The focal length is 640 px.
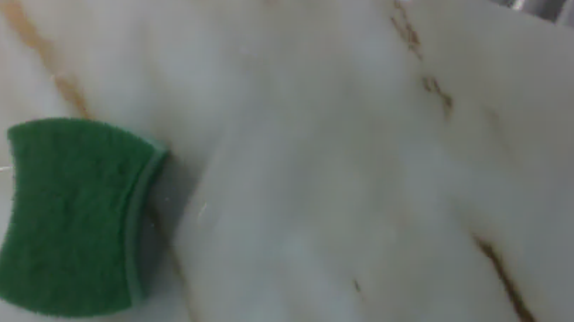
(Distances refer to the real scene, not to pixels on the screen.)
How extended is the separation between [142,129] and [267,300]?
117mm

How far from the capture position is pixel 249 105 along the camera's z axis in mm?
348

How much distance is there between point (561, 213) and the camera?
0.330 meters

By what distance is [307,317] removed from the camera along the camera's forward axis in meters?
0.339

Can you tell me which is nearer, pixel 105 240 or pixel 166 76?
pixel 105 240

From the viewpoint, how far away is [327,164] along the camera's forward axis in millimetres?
342

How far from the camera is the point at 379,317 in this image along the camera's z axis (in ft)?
1.102

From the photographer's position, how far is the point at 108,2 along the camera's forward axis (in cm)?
35.8

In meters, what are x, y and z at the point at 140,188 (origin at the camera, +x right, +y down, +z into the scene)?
(-0.077, 0.014, 0.332)

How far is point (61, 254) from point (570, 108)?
269 millimetres

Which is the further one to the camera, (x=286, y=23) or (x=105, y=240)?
(x=286, y=23)

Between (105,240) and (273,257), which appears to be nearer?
(105,240)

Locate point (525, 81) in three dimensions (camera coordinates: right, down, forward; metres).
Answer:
(0.122, -0.041, 0.335)

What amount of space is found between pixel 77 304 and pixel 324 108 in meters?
0.164

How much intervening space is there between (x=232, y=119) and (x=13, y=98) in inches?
5.05

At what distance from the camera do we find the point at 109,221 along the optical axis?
321 millimetres

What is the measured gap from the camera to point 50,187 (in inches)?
12.80

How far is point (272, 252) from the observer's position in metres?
0.342

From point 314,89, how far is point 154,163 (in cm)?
9.4

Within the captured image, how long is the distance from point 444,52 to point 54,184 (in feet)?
0.703

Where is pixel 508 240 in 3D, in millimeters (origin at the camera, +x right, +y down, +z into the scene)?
(112, 41, 332)
